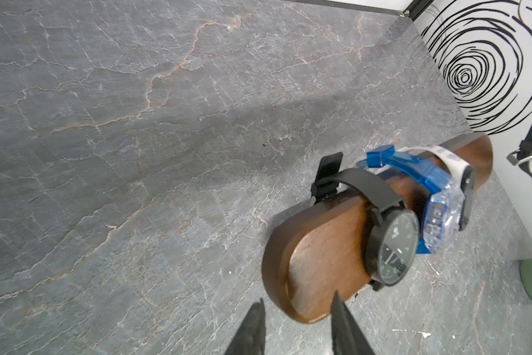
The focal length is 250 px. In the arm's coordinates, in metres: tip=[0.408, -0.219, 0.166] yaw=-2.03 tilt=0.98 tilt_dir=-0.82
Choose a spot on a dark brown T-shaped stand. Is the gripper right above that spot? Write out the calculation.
Dark brown T-shaped stand: at (312, 258)
Going straight down, the gripper lands at: (286, 310)
Error right in the image: about 0.009 m
Error up in the image: about 0.019 m
Image right, in the arm's axes = (cos(yaw), sin(yaw)) = (cos(-2.03), sin(-2.03)) = (-0.443, -0.896)
Image up, in the arm's axes = (-sin(yaw), cos(yaw)) = (0.896, -0.443)
Move = error right * image right + error up * image up = 0.009 * (-0.443, -0.896) + 0.019 * (0.896, -0.443) = (0.013, -0.016) m
Goal = tip + move = (0.408, -0.219) + (0.013, -0.016) = (0.421, -0.235) m
Length of the move = sqrt(0.013^2 + (-0.016)^2) = 0.021 m
Lined up (within 0.02 m)? 0.021 >= 0.02, so no
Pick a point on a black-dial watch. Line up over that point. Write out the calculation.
Black-dial watch: at (391, 247)
Going straight down, the gripper lands at: (286, 310)
Error right in the image: about 0.055 m
Error up in the image: about 0.026 m
Image right, in the arm's axes = (cos(yaw), sin(yaw)) = (cos(-2.03), sin(-2.03)) = (-0.443, -0.896)
Image up, in the arm's axes = (-sin(yaw), cos(yaw)) = (0.896, -0.443)
Move = error right * image right + error up * image up = 0.055 * (-0.443, -0.896) + 0.026 * (0.896, -0.443) = (-0.001, -0.061) m
Goal = tip + move = (0.408, -0.219) + (-0.001, -0.061) = (0.407, -0.280) m
Length of the move = sqrt((-0.001)^2 + (-0.061)^2) = 0.061 m
Lined up to begin with (within 0.02 m)? 0.061 >= 0.02, so no
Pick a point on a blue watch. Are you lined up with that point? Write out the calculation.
Blue watch: at (439, 221)
Going straight down, the gripper lands at: (286, 310)
Error right in the image: about 0.088 m
Error up in the image: about 0.041 m
Image right, in the arm's axes = (cos(yaw), sin(yaw)) = (cos(-2.03), sin(-2.03)) = (-0.443, -0.896)
Image up, in the arm's axes = (-sin(yaw), cos(yaw)) = (0.896, -0.443)
Move = error right * image right + error up * image up = 0.088 * (-0.443, -0.896) + 0.041 * (0.896, -0.443) = (-0.002, -0.097) m
Goal = tip + move = (0.408, -0.219) + (-0.002, -0.097) = (0.406, -0.316) m
Length of the move = sqrt((-0.002)^2 + (-0.097)^2) = 0.097 m
Lined up (within 0.02 m)? 0.097 >= 0.02, so no
